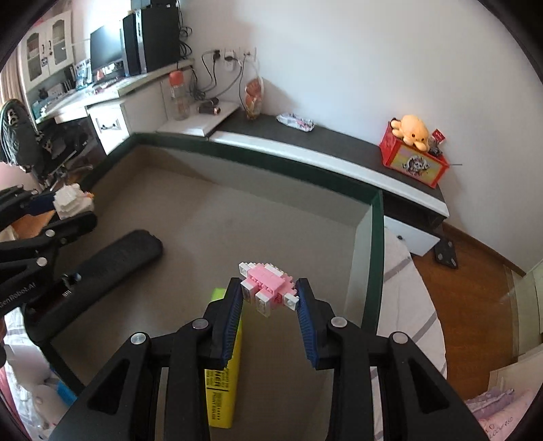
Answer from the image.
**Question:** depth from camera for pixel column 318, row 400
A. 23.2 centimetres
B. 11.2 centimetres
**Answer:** B.

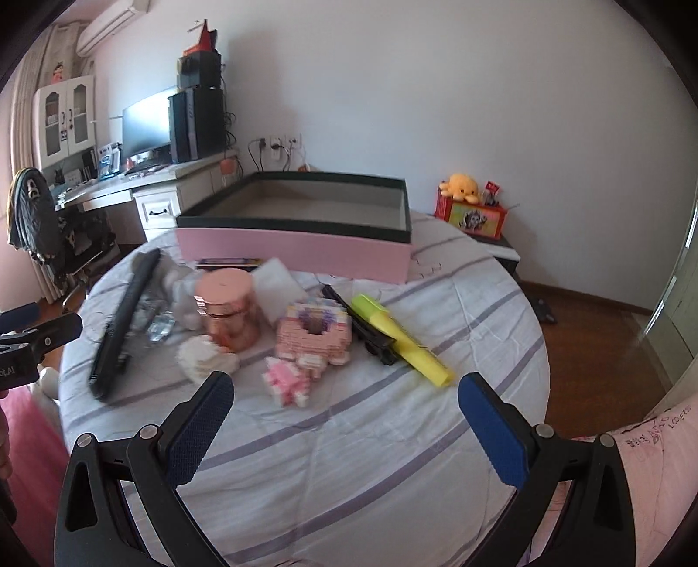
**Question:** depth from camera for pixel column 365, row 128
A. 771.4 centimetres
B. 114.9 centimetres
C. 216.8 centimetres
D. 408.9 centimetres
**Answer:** B.

